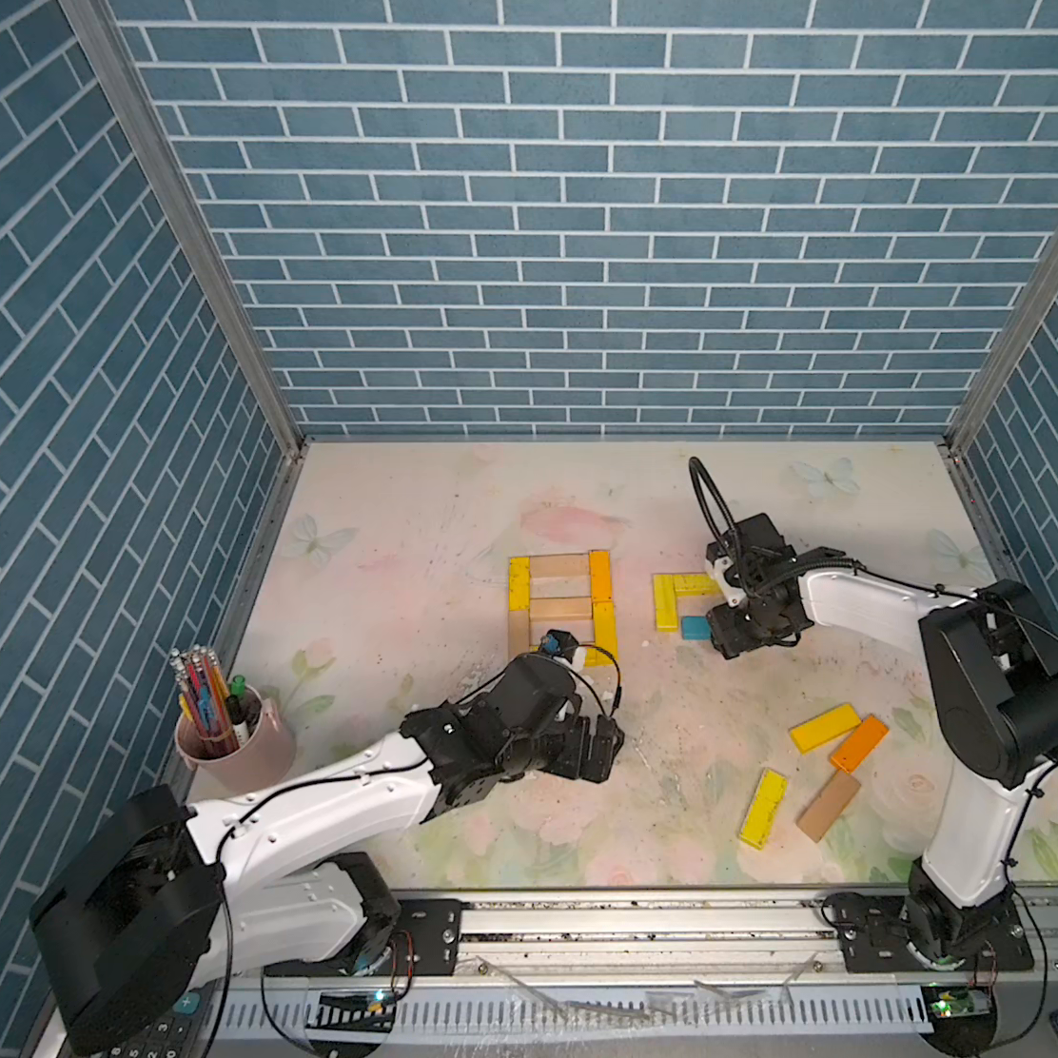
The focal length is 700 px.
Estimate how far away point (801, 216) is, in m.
0.951
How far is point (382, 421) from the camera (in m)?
1.253
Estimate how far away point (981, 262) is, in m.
1.015
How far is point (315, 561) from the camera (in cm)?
107.8
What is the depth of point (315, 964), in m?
0.733
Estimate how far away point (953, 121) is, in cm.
86.1
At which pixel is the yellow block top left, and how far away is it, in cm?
(519, 569), 104.4 cm
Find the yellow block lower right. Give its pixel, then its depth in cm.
(757, 818), 82.7 cm
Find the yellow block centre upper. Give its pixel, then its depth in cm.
(605, 621), 99.4 cm
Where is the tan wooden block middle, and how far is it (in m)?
(520, 626), 0.989 m
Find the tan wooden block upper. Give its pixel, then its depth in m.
(542, 566), 1.056 m
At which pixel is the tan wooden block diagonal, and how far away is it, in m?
(539, 606), 1.011 m
